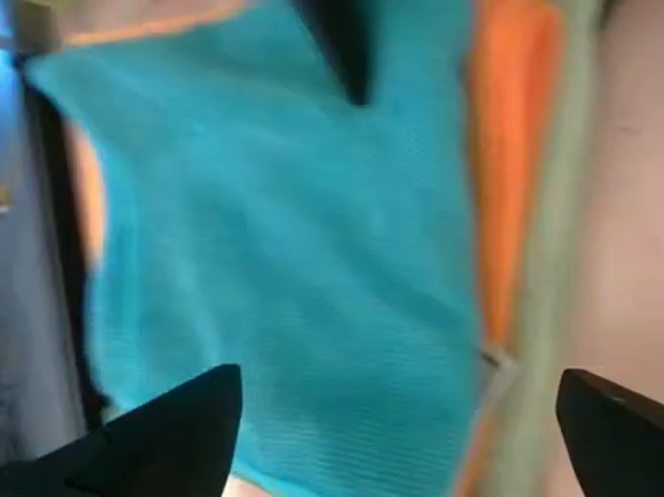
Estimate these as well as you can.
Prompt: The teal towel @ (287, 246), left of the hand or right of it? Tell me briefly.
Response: Looks like left.

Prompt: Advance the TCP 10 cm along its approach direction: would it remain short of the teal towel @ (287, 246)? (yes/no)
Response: No.

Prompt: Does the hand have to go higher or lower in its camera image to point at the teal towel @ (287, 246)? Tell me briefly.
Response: Up from the camera's view.

